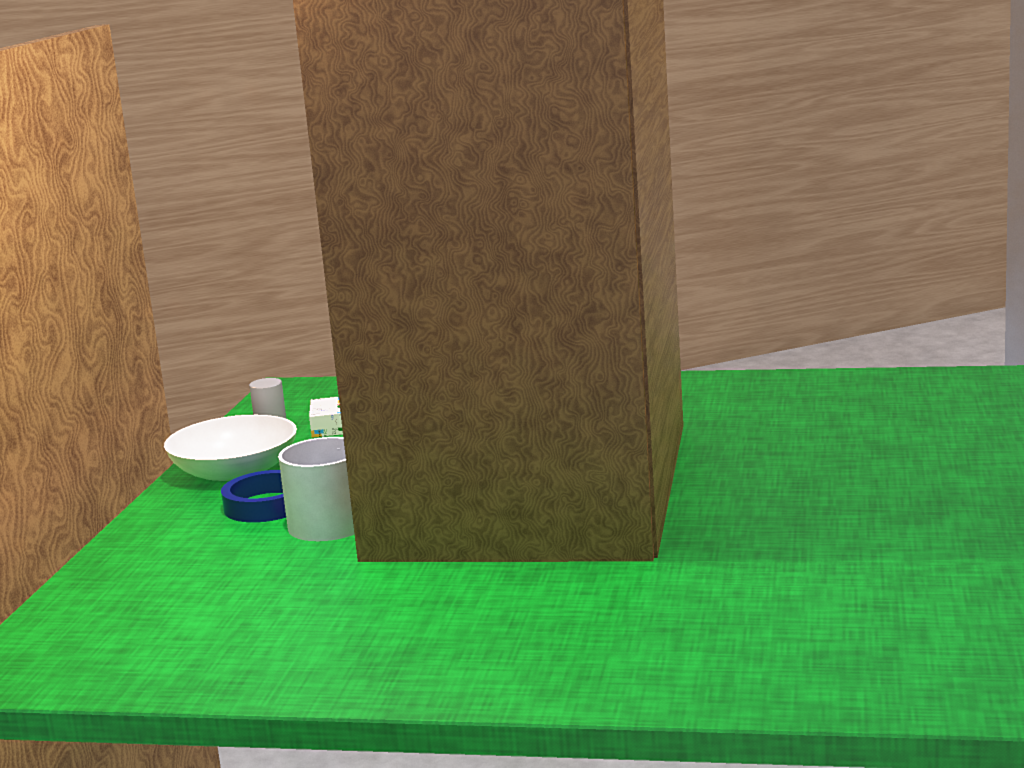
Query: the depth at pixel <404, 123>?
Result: From the viewpoint of this photo, pixel <404, 123> is 1.47 metres away.
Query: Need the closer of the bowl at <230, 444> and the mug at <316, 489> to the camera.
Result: Of the two, the bowl at <230, 444> and the mug at <316, 489>, the one nearest the camera is the mug.
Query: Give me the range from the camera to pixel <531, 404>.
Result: From the viewpoint of this photo, pixel <531, 404> is 1.53 metres away.
